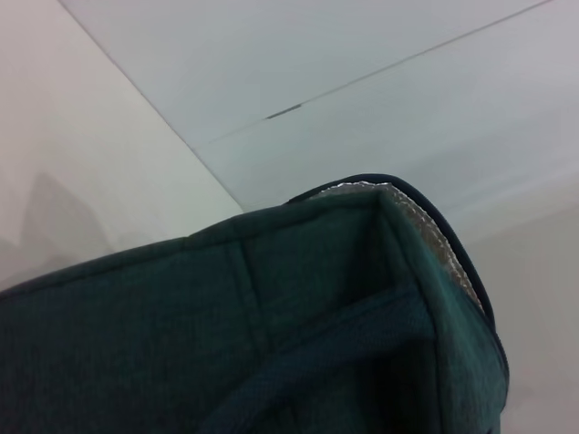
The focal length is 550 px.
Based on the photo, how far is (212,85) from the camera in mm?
579

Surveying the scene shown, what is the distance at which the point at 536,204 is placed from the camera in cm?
136.5

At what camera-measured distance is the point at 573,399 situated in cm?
143.0

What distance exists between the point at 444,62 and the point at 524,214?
875 mm

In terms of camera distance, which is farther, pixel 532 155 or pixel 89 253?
pixel 532 155

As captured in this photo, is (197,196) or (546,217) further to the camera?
(546,217)

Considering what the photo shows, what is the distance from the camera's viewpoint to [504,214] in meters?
1.363

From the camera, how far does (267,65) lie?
57.3 centimetres

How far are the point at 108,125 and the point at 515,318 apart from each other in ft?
4.305

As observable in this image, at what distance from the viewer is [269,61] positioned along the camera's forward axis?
568 mm

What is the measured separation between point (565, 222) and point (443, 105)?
2.976 feet

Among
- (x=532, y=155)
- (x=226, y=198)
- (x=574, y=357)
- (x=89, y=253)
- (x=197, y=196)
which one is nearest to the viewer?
(x=89, y=253)

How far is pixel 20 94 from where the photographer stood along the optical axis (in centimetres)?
33.6

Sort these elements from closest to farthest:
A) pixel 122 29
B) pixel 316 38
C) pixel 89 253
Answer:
1. pixel 89 253
2. pixel 122 29
3. pixel 316 38

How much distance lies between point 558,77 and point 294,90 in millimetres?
402

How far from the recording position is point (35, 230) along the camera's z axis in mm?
303

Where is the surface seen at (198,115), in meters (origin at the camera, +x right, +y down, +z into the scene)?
(-0.102, -0.114, 0.620)

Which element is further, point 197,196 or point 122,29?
point 197,196

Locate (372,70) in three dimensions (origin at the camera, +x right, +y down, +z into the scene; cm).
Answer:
(9.4, -16.7, 63.6)

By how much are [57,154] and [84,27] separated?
159 mm

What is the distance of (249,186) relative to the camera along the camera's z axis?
823 mm

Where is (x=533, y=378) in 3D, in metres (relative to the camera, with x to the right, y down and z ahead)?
(0.631, 0.419, 1.456)

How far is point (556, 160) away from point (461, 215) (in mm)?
234
